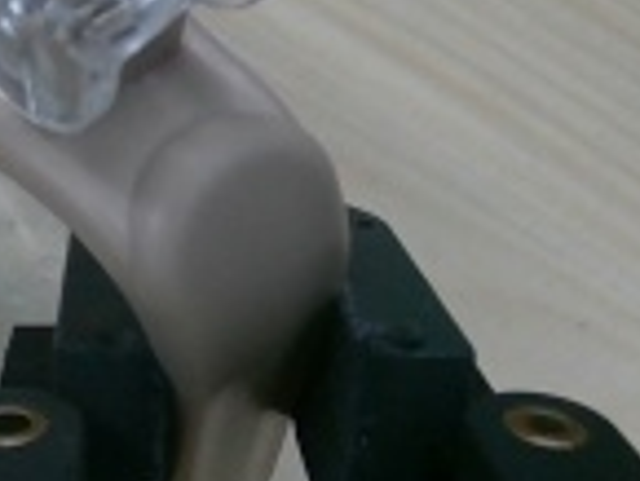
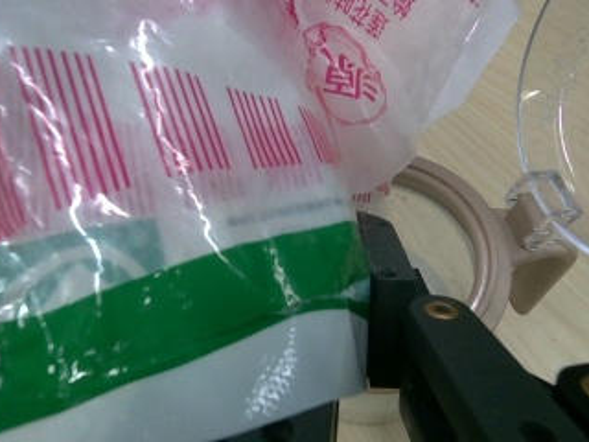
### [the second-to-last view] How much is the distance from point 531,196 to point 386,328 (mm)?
106mm.

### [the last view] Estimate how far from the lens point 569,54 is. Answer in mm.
106mm.

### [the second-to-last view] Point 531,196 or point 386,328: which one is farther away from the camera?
Point 531,196.

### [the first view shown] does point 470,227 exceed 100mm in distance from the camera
Yes.

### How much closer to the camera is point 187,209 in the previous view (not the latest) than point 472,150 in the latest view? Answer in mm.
181mm.

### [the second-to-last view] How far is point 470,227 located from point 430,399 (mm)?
100mm.

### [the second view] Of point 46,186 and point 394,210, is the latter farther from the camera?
Yes.

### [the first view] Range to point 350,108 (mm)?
183mm.

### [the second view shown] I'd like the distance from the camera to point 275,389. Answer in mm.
61mm.

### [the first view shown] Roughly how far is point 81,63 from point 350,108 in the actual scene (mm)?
113mm.

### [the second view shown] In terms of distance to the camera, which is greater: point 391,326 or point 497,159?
Point 497,159.

